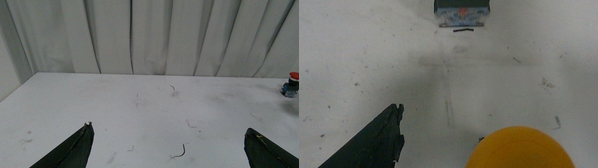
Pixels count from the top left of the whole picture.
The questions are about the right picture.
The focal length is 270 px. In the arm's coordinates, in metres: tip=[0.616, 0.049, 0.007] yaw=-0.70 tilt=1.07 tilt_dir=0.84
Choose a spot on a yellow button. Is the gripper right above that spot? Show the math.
Yellow button: pixel (522, 167)
Where the gripper would land: (482, 142)
Gap right in the image ≈ 0.006 m
Gap up in the image ≈ -0.023 m
Image right, in the arm's axes = (cos(yaw), sin(yaw)) = (cos(-0.70), sin(-0.70)) = (0.765, -0.644)
Image up, in the arm's axes = (-sin(yaw), cos(yaw)) = (0.644, 0.765)
Move = gap right × image right + gap up × image up = 0.006 × (0.765, -0.644) + (-0.023) × (0.644, 0.765) = (-0.010, -0.021) m
New position = tip + move = (0.616, 0.049) + (-0.010, -0.021) = (0.606, 0.028) m
Distance to move = √((-0.010)² + (-0.021)²) = 0.023 m
Lined up (within 0.02 m)? 0.023 ≥ 0.02, so no
